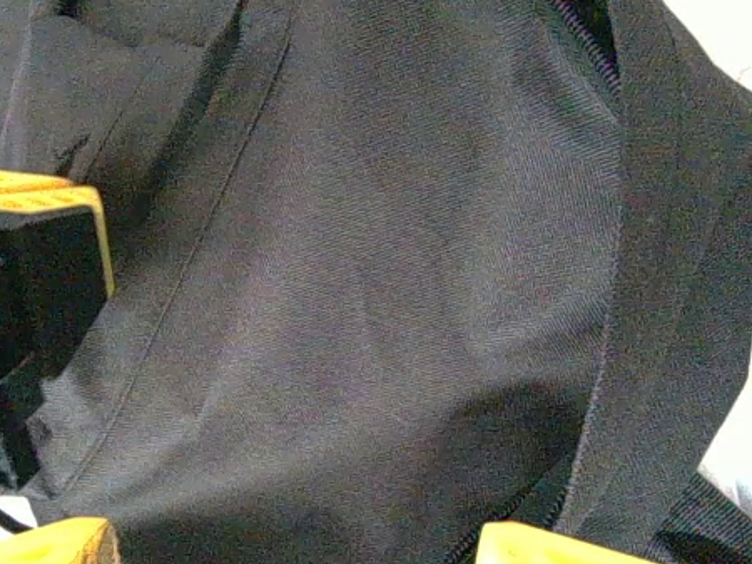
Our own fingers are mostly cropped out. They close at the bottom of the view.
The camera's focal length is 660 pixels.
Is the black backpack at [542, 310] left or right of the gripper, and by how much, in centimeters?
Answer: 7.8 to the right
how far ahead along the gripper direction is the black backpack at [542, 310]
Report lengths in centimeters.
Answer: 11.7
